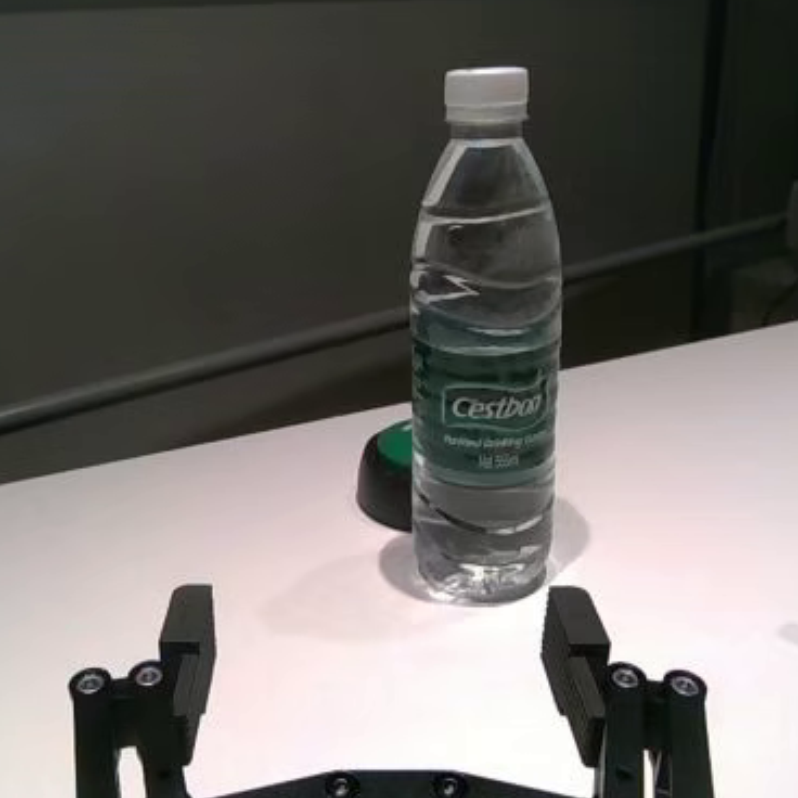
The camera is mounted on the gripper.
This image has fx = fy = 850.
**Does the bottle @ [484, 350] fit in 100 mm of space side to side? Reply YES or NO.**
YES

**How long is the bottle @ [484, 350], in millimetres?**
225 mm

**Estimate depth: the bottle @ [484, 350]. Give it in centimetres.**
33.9 cm

